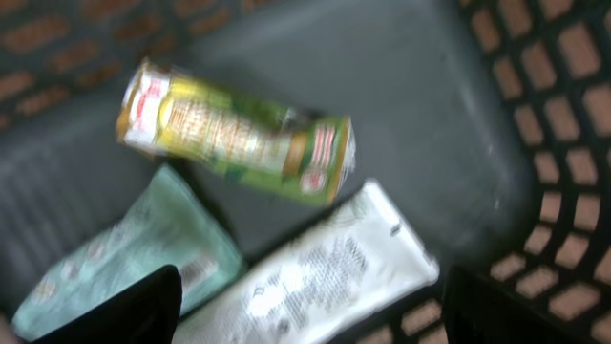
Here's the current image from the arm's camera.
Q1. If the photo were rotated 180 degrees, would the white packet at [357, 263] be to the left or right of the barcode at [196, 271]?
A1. left

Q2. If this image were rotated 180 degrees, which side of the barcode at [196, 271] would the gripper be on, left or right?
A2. left

